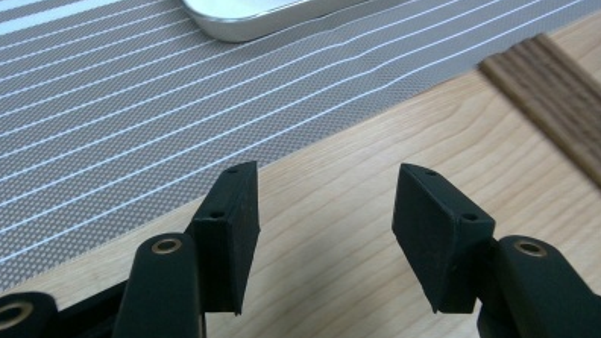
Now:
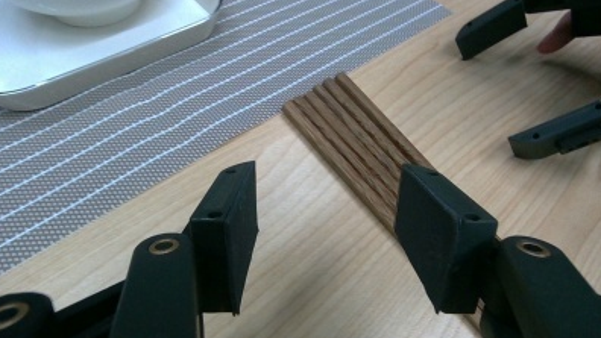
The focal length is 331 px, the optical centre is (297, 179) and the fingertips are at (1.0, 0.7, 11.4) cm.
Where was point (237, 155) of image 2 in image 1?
[435, 105]
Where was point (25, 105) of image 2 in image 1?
[235, 36]
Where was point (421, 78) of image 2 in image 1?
out of view
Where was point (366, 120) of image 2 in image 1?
[576, 83]
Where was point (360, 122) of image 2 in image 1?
[569, 84]
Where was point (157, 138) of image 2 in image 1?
[350, 81]
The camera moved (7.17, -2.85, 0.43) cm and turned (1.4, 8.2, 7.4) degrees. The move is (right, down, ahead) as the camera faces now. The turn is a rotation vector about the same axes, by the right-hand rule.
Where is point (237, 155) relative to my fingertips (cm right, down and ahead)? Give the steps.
Match in image 1: (435, 105)
Lens distortion: small
With the camera's turn undone = (435, 105) rotated by (-1.4, -8.2, -7.4) degrees = (372, 103)
Parallax in x = 372 − 237 = 135 px
Pixels from centre = 372 − 297 = 75 px
Depth = (focal length × move right − pixels from centre × move ahead) ÷ parallax = (331 × 7.17 − 75 × 0.43) ÷ 135 = (2373.27 − 32.25) ÷ 135 = 2341.02 ÷ 135 = 17.3 cm
Right of the camera = (x − centre x) × depth ÷ focal length = (237 − 297) × 17.3 ÷ 331 = -3.1 cm
Down from the camera = (y − centre y) × depth ÷ focal length = (155 − 179) × 17.3 ÷ 331 = -1.3 cm
From the fingertips = (right, down, depth) − fingertips = (-3.1, -1.3, 17.3) − (1.0, 0.7, 11.4) = (-4.1, -2.0, 5.9) cm
Between the fingers? no
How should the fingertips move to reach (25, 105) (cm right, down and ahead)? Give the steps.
Match in image 1: (235, 36)
Lens distortion: small
With the camera's turn undone = (235, 36) rotated by (-1.4, -8.2, -7.4) degrees = (167, 52)
Parallax in x = 167 − 25 = 142 px
Pixels from centre = 167 − 297 = -130 px
Depth = (focal length × move right − pixels from centre × move ahead) ÷ parallax = (331 × 7.17 − (-130) × 0.43) ÷ 142 = (2373.27 − (-55.9)) ÷ 142 = 2429.17 ÷ 142 = 17.1 cm
Right of the camera ≈ -14.3 cm
Down from the camera ≈ -3.9 cm
From the fingertips = (right, down, depth) − fingertips = (-14.3, -3.9, 17.1) − (1.0, 0.7, 11.4) = (-15.3, -4.6, 5.7) cm
Between the fingers? no
